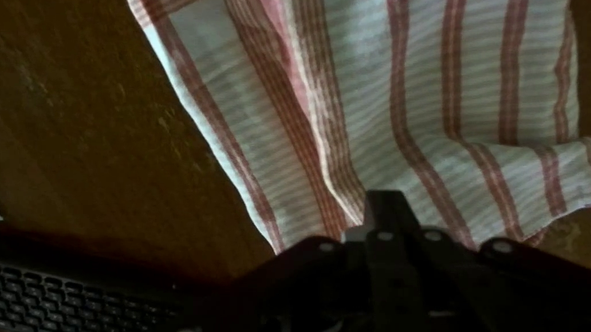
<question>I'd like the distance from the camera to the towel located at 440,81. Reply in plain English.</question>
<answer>0.218 meters.</answer>
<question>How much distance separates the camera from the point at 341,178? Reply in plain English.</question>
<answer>0.232 meters.</answer>
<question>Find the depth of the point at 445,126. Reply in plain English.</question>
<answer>Roughly 0.233 meters from the viewpoint.</answer>
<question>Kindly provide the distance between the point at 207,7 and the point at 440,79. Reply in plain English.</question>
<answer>I get 0.125 meters.</answer>
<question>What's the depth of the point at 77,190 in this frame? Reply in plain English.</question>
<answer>Maybe 0.360 meters.</answer>
